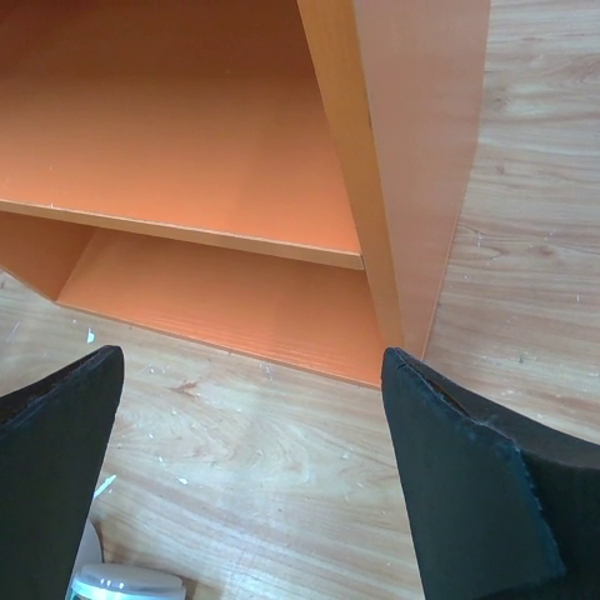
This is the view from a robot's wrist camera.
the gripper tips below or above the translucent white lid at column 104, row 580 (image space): above
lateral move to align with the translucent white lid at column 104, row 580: 9.1 centimeters left
